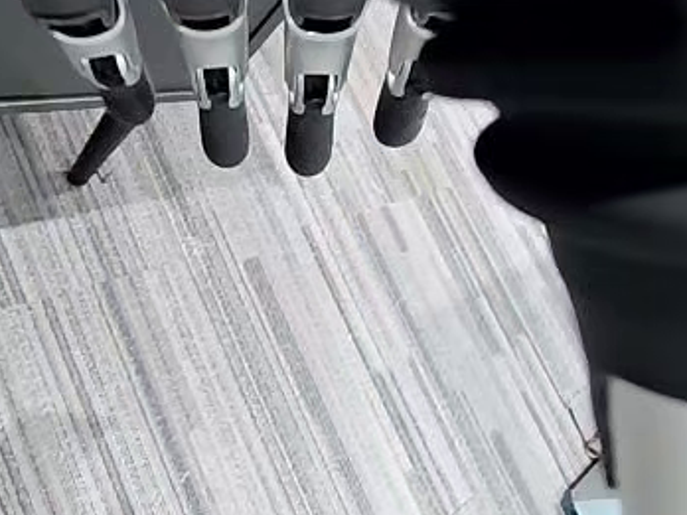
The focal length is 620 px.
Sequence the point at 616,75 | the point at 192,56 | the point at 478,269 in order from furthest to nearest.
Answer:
1. the point at 478,269
2. the point at 192,56
3. the point at 616,75

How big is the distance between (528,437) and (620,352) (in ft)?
3.334

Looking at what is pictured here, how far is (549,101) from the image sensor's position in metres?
0.063

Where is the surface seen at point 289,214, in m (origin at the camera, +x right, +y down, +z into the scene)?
(-0.081, -0.064, 0.895)

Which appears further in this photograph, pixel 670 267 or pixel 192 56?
pixel 192 56

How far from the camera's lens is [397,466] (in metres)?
0.840

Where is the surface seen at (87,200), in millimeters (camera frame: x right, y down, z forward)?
(-305, -68, 708)

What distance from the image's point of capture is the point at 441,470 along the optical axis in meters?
0.885

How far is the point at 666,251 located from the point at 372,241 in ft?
2.993

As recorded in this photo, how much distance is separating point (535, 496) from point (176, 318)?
0.625 meters

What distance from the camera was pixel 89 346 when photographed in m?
0.645

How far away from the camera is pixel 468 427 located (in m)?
0.951

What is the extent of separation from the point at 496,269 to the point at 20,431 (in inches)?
32.63

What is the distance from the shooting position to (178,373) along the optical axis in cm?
69.7

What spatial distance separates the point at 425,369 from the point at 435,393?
3.7 centimetres

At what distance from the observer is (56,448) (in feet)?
1.930

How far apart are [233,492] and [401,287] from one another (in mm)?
420

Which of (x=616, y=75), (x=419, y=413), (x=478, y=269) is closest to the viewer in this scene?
(x=616, y=75)

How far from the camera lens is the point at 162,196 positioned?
2.549 feet

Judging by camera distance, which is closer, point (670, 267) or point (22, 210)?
point (670, 267)

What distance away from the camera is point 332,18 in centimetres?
12.5

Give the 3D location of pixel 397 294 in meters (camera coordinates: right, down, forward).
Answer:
(0.081, 0.058, 0.966)

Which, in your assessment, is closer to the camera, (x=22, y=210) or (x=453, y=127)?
(x=22, y=210)
